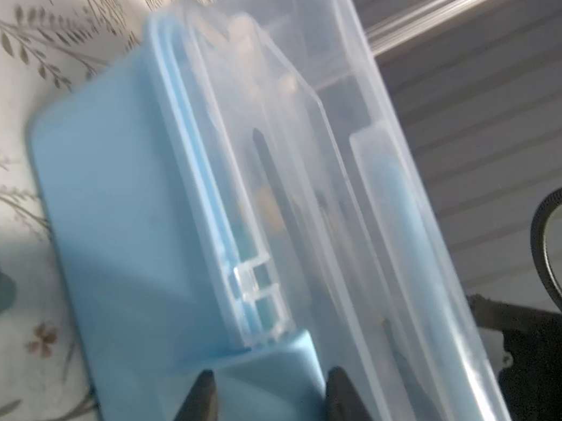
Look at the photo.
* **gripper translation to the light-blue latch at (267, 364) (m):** 0.000 to the right, 0.006 up and 0.004 forward
